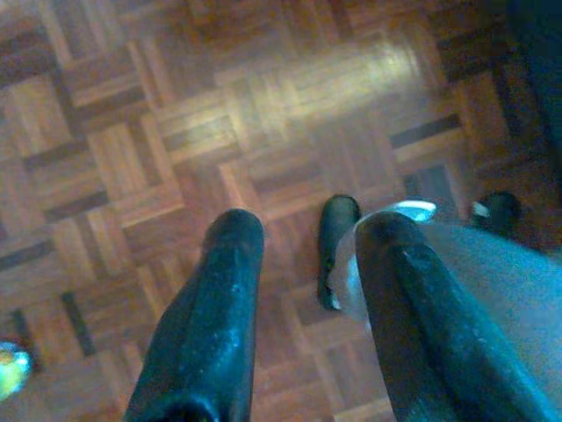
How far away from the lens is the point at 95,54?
633mm

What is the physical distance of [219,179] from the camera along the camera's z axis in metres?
0.639

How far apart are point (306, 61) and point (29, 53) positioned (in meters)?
0.496

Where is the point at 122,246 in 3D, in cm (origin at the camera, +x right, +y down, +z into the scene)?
(-29.1, 7.1, 65.8)

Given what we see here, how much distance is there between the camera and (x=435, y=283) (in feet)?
0.216

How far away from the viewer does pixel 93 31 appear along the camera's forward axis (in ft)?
2.067

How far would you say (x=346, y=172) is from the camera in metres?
0.629

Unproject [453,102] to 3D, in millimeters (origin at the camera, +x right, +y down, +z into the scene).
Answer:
(306, -186, 618)

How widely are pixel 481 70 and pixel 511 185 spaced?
0.682 feet

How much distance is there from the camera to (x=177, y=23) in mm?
623

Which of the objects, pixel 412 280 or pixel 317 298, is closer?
pixel 412 280

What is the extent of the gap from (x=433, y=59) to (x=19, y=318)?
2.949 ft

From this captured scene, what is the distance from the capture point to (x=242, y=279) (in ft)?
0.224

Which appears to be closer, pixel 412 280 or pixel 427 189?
pixel 412 280

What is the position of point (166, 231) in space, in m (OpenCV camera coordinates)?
(-0.208, 0.042, 0.651)

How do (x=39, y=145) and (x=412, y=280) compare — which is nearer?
(x=412, y=280)

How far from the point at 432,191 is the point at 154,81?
53.3cm

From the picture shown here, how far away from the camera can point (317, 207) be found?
63.7cm

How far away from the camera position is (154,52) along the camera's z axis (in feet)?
2.062

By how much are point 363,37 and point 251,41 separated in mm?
196

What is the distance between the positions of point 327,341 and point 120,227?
436 mm
